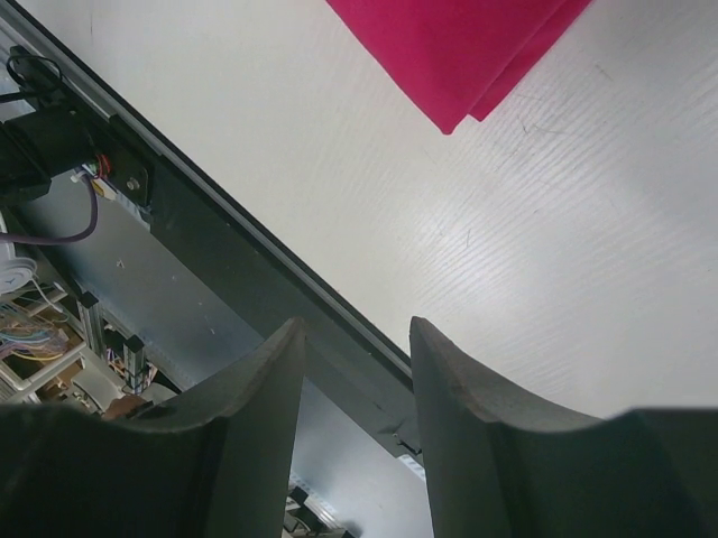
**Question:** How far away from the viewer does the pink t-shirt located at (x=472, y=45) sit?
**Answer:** 198 mm

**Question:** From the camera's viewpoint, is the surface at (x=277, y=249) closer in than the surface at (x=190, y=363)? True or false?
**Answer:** true

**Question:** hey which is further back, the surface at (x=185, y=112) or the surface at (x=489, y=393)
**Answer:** the surface at (x=185, y=112)

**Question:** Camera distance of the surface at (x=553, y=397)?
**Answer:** 342 mm

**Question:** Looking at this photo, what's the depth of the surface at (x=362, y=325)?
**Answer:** 418 mm

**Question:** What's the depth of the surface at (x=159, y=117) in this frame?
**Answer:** 399 mm

